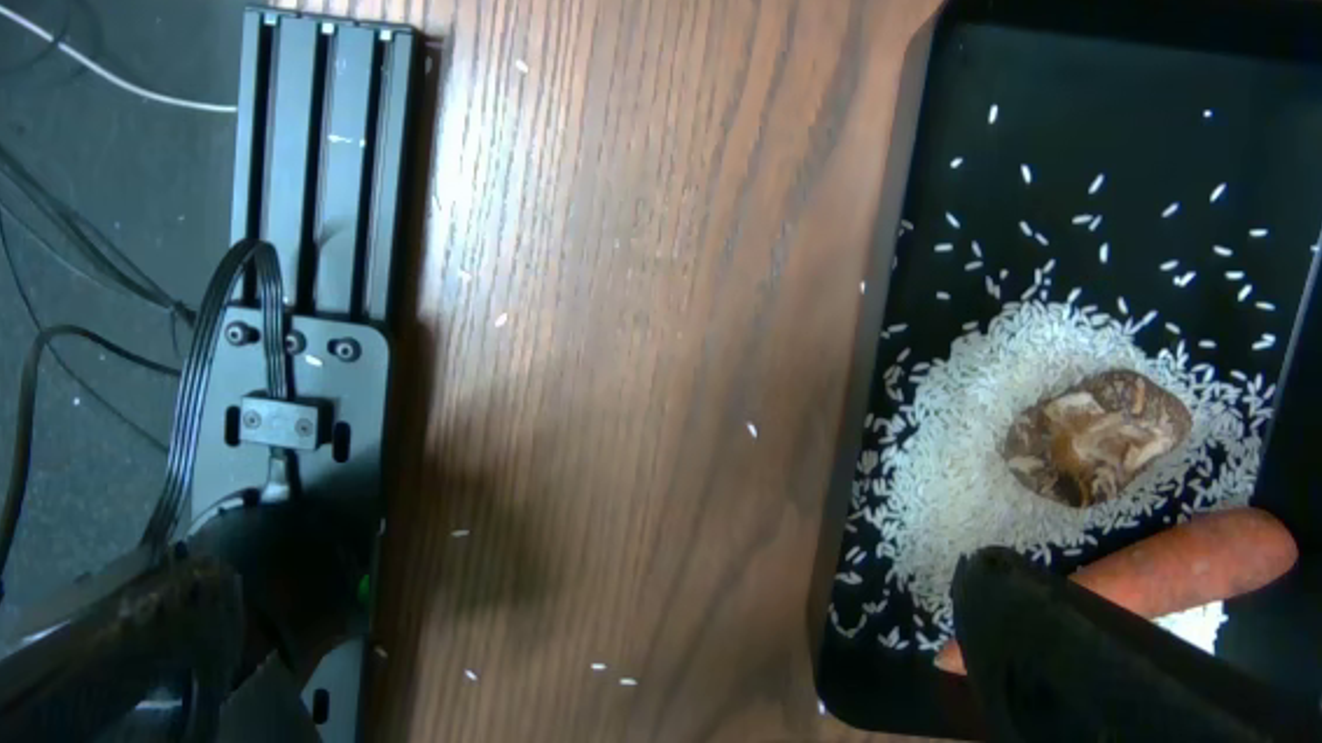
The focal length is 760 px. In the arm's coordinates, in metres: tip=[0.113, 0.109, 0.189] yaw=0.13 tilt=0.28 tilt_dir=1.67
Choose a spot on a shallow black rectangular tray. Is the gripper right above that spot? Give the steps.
Shallow black rectangular tray: pixel (919, 253)
Spot straight below the gripper: (593, 319)
Error right in the picture ≈ 0.122 m
Error up in the picture ≈ 0.026 m
Picture right, in the arm's axes = (cos(yaw), sin(yaw)) = (cos(0.13), sin(0.13)) = (0.992, 0.130)
Picture up, in the arm's axes = (-sin(yaw), cos(yaw)) = (-0.130, 0.992)
Move = error right · picture right + error up · picture up = 0.122 · (0.992, 0.130) + 0.026 · (-0.130, 0.992) = (0.118, 0.042) m
Target = tip + move = (0.113, 0.109) + (0.118, 0.042) = (0.231, 0.151) m
Length of the move = √(0.118² + 0.042²) = 0.125 m
Lined up (within 0.02 m)? 0.125 ≥ 0.02, so no
